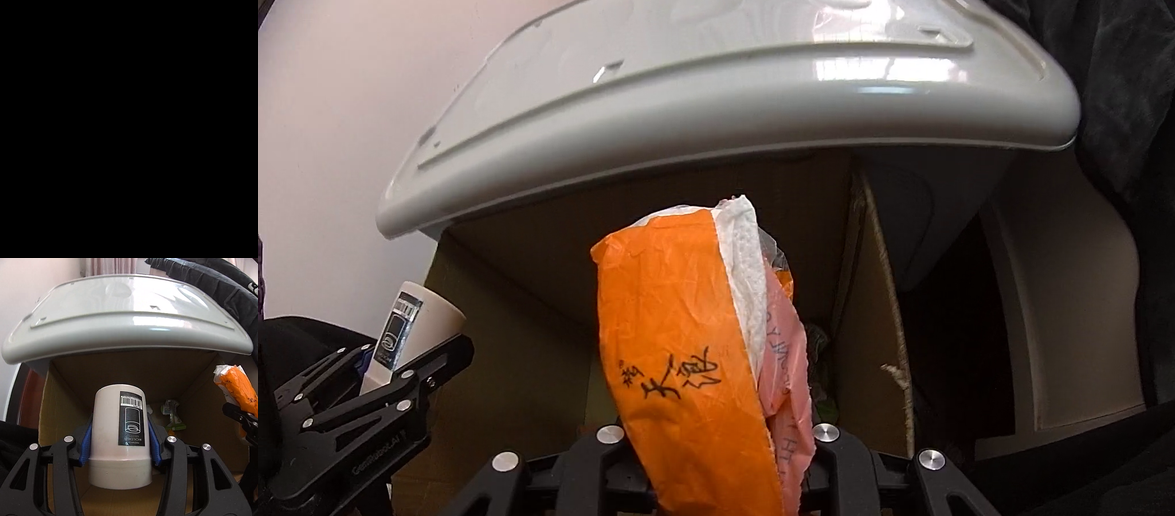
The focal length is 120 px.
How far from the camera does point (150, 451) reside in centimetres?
7.8

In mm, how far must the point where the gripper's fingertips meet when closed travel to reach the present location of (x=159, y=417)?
337

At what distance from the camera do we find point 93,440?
7.9 centimetres

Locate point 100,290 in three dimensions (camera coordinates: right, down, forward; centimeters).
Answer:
(-7.2, -26.1, 24.5)

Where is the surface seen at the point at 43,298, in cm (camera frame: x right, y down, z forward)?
(-26.1, -28.1, 23.3)

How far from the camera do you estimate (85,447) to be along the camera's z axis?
2.83 inches

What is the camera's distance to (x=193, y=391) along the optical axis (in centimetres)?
34.4

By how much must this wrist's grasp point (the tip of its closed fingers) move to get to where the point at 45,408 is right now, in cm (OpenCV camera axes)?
(-11.7, -0.2, 2.0)

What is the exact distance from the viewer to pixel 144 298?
21.9 cm

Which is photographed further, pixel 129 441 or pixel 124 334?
pixel 124 334

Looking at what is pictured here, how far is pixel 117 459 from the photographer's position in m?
0.06

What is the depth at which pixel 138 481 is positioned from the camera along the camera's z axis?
2.32 inches

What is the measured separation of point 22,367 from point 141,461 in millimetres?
692

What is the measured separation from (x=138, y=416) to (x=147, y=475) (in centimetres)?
4.3

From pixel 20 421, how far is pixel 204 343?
73.4 centimetres

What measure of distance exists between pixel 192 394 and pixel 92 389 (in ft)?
0.99

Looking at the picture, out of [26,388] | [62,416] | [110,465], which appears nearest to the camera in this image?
[110,465]

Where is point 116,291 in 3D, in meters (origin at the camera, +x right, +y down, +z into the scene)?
(-0.027, -0.240, 0.237)

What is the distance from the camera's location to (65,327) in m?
0.15

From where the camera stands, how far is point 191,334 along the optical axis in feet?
0.52

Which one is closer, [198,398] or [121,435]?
[121,435]

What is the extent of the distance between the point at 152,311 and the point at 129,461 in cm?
21.9

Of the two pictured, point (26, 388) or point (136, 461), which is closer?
point (136, 461)

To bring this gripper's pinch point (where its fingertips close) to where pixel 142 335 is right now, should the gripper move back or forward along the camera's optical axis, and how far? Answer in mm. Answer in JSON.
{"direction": "forward", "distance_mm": 21}

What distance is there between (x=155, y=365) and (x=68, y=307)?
0.22m

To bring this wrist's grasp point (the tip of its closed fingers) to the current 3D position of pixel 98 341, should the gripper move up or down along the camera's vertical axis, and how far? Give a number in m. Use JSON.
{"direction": "up", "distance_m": 0.094}

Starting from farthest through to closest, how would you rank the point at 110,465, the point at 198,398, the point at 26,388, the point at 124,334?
the point at 26,388 → the point at 198,398 → the point at 124,334 → the point at 110,465
